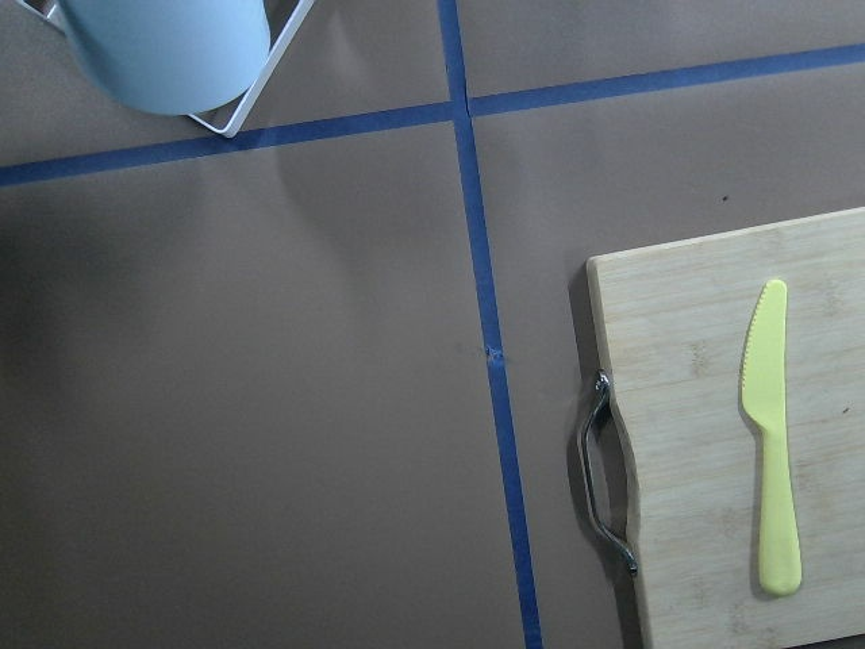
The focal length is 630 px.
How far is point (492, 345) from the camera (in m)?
0.35
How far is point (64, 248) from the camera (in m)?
0.34
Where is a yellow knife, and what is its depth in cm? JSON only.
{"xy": [768, 431], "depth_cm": 34.0}
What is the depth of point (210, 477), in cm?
34.8
